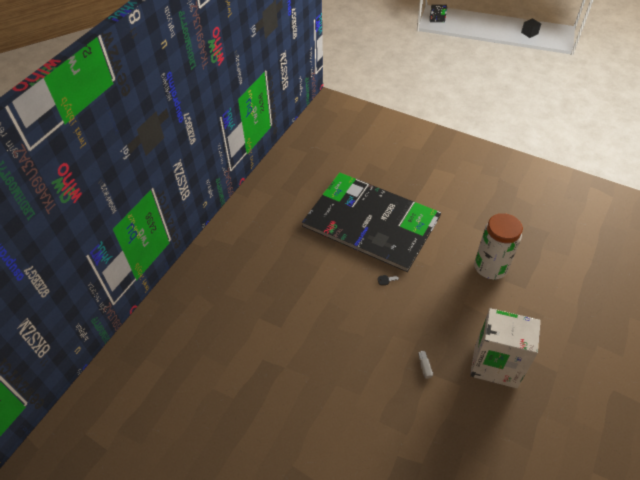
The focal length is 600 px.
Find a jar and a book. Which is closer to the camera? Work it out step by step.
Jar: pixel (498, 246), depth ~ 106.8 cm
Book: pixel (372, 221), depth ~ 122.8 cm
Comparison: 106.8 < 122.8
Closer to the camera: jar
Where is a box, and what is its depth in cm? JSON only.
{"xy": [505, 348], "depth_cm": 92.9}
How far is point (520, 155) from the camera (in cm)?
135.8
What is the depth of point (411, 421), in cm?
98.2
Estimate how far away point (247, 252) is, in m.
1.20
